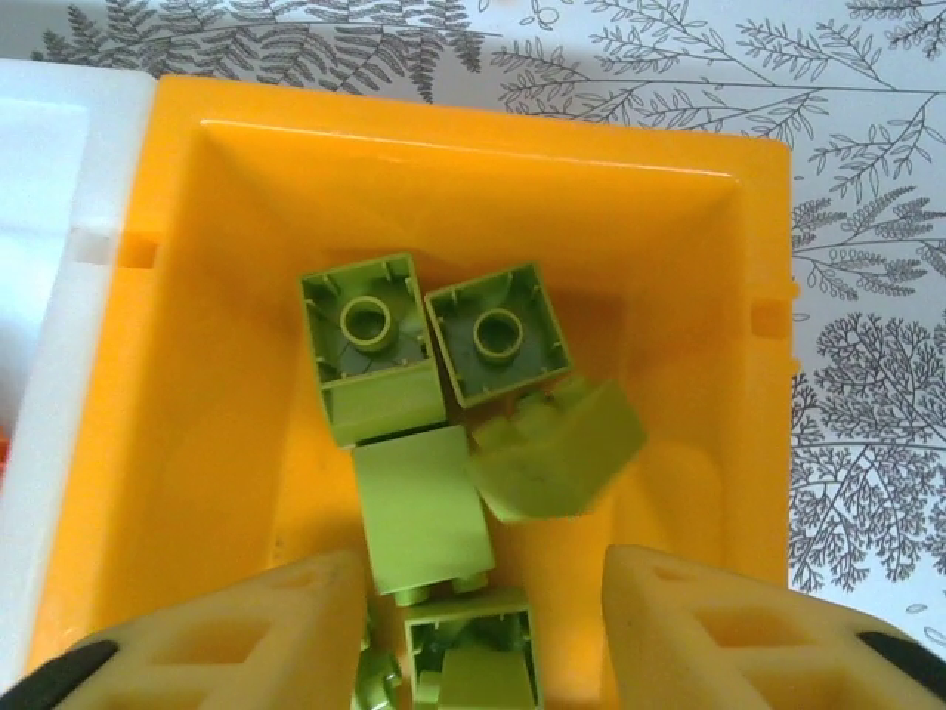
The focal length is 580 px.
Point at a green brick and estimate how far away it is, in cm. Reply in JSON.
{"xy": [497, 332], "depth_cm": 15.5}
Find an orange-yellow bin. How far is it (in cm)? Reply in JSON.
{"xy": [212, 479], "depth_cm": 12.5}
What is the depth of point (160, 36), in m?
0.20
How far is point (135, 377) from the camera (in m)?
0.10
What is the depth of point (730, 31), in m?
0.20
